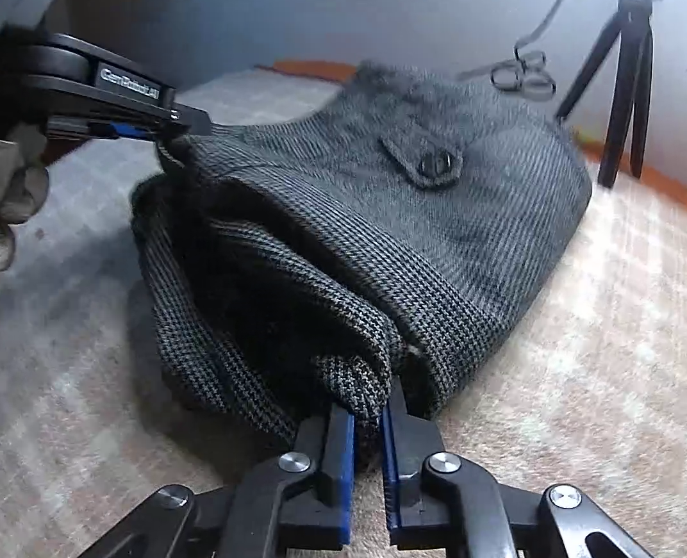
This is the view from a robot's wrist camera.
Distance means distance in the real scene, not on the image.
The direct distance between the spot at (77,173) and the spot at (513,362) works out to 0.373 m.
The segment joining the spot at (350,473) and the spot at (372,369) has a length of 0.039 m.
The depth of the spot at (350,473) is 0.076 m.
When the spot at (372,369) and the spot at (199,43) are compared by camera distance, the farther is the spot at (199,43).
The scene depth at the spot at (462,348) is 0.134 m.
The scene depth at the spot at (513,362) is 0.162 m.
